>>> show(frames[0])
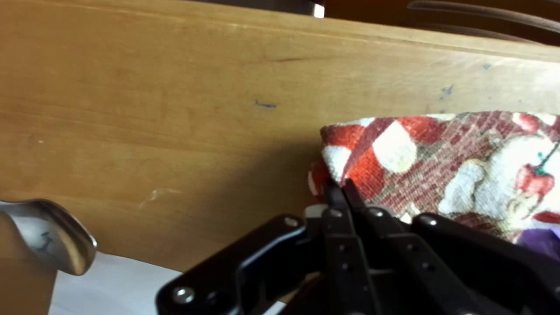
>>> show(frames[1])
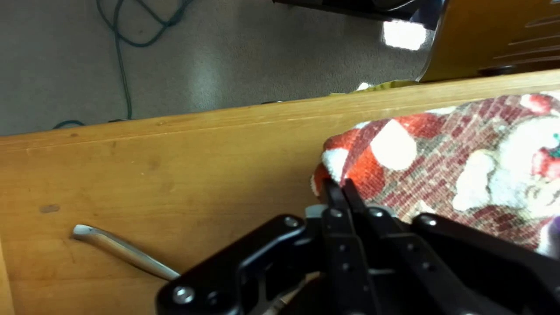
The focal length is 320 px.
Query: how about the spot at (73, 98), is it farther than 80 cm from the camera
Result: yes
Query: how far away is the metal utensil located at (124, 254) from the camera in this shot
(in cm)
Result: 27.5 cm
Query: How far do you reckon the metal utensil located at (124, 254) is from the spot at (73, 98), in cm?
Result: 104.2 cm
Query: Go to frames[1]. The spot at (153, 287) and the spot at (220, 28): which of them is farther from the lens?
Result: the spot at (220, 28)
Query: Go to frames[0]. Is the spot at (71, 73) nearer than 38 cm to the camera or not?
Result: yes
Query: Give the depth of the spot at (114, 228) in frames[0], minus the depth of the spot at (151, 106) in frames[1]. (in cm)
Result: -83.1 cm
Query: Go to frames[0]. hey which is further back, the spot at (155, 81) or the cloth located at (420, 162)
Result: the spot at (155, 81)
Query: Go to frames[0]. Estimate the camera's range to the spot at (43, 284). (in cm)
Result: 23.4 cm
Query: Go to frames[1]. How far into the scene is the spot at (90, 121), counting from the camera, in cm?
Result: 109.6 cm
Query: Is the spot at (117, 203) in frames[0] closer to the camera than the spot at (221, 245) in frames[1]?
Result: yes
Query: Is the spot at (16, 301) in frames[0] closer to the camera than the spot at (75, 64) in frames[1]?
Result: yes
